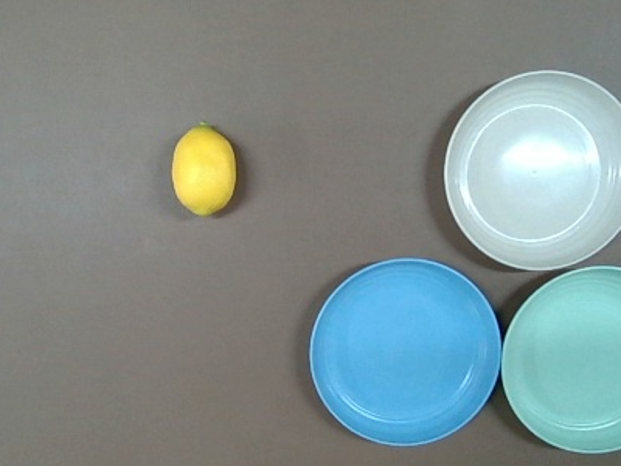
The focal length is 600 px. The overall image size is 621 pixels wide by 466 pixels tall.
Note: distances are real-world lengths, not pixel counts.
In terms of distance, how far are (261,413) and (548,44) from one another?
48.6cm

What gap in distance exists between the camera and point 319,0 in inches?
24.92

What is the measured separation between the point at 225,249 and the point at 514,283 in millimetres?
306

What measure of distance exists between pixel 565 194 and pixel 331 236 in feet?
0.79

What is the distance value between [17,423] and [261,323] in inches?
11.61

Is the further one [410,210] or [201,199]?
[410,210]

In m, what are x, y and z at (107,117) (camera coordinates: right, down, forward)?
(-0.213, -0.121, 0.625)

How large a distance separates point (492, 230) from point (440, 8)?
232 millimetres

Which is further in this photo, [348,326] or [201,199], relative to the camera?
[348,326]

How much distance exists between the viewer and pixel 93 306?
62.9 centimetres

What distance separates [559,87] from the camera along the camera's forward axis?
628 mm

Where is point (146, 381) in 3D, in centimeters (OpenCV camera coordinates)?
(-17.9, 16.2, 63.5)

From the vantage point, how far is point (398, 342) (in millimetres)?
641

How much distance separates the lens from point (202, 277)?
2.083 feet

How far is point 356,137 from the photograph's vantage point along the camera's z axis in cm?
63.9

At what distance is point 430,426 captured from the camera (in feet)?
2.10

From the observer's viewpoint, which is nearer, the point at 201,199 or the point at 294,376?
the point at 201,199

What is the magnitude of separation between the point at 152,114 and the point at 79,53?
0.323 feet

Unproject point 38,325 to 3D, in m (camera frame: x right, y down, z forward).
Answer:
(-0.297, 0.100, 0.627)

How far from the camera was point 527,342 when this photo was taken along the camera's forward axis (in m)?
0.64

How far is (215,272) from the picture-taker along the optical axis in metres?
0.64
